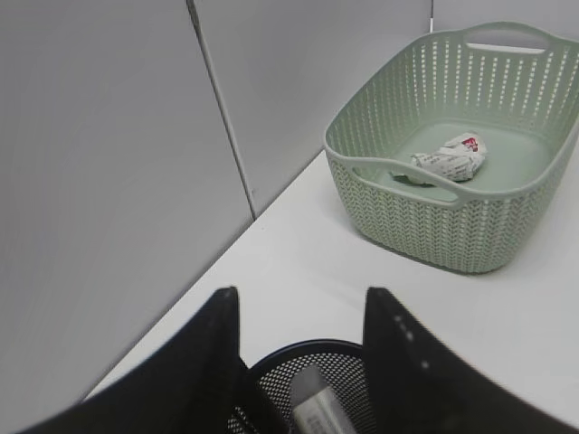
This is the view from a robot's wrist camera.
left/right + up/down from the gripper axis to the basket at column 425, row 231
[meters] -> right: 0.089, down: 0.054
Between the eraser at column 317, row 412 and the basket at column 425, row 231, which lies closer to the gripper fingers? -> eraser
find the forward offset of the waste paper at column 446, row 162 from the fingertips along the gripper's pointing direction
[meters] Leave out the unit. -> 0.282
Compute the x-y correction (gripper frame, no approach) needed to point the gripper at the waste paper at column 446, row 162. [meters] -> right: 0.134, down: 0.034
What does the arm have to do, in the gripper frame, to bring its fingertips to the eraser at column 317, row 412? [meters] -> right: 0.009, down: 0.073, forward: 0.042
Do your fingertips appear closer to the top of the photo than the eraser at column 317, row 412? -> yes
